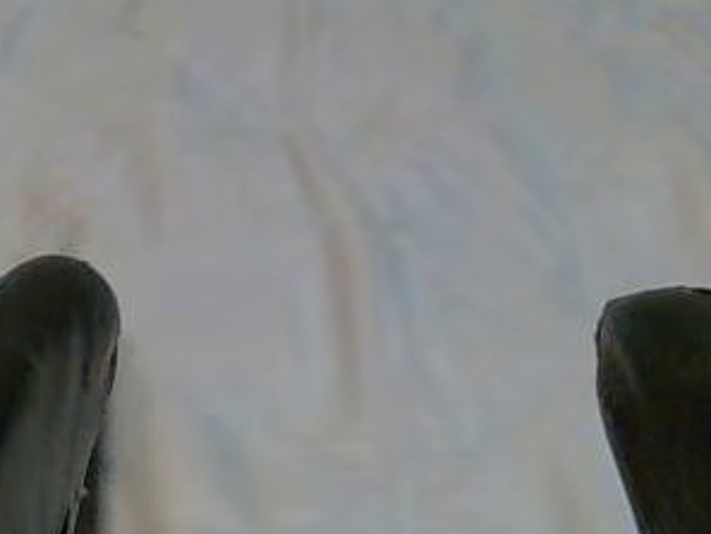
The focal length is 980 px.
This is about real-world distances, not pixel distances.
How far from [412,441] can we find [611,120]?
0.302 metres

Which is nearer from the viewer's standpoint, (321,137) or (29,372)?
(29,372)

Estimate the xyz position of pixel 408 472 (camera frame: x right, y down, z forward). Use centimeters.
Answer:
(1.6, 6.3, 30.5)

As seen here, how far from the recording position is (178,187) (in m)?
0.420

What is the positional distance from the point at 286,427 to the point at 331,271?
9.2 cm

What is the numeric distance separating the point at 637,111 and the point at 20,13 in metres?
0.363

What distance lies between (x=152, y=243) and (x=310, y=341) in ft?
0.263

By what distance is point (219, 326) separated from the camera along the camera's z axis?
346 mm

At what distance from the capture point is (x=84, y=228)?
0.381 metres

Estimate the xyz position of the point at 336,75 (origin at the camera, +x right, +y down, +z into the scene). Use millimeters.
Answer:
(-11, -108, 548)

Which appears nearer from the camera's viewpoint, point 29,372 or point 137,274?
point 29,372

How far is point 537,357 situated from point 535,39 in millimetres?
337

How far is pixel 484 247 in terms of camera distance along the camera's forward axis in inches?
16.63

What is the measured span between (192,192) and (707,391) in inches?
13.89

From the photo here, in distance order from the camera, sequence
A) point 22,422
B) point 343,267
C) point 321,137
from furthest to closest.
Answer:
point 321,137
point 343,267
point 22,422

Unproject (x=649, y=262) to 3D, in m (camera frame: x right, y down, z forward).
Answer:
(0.128, -0.002, 0.436)

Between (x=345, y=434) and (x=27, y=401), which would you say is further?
(x=345, y=434)

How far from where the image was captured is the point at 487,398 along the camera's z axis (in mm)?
341

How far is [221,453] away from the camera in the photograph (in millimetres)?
296

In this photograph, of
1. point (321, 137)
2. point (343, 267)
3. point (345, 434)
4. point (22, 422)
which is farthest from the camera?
point (321, 137)

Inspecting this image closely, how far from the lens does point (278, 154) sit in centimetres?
46.1

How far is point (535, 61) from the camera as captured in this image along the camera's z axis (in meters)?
0.614

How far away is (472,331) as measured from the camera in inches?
14.62
